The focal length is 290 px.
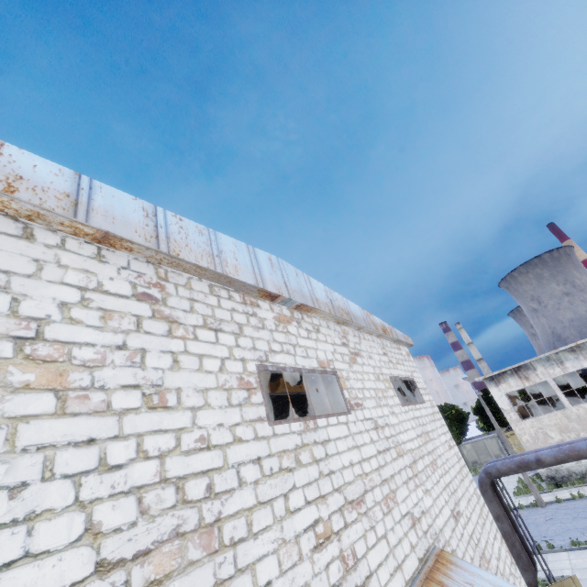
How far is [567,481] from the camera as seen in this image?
24891 millimetres

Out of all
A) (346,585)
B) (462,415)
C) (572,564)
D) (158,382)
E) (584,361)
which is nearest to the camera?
(158,382)

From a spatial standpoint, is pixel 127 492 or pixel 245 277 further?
pixel 245 277

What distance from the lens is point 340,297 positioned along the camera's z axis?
31.1 ft

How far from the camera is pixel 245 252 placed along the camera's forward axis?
6301 millimetres

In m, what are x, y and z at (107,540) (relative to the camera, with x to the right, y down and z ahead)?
(-1.61, 2.15, 2.55)

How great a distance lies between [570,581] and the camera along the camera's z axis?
6137mm

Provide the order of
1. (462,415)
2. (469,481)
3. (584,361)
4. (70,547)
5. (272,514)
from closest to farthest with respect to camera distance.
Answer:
1. (70,547)
2. (272,514)
3. (469,481)
4. (584,361)
5. (462,415)

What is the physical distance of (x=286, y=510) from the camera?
4.11 metres

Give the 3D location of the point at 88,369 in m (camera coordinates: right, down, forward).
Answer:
(-2.18, 0.80, 3.12)

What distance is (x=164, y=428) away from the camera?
3406 millimetres

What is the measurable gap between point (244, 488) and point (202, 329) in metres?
2.27

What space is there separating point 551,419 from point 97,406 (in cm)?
3587

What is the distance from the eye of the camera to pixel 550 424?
2636 centimetres

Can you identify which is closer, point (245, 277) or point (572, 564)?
point (245, 277)

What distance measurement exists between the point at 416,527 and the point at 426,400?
20.5 ft

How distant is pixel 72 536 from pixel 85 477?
1.36ft

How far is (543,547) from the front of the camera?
16.9m

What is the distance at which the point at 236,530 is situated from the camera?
3.43 meters

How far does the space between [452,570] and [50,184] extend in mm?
9486

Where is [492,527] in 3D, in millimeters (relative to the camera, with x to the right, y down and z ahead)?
(6919, 8128, 10180)

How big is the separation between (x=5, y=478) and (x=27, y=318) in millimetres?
1416
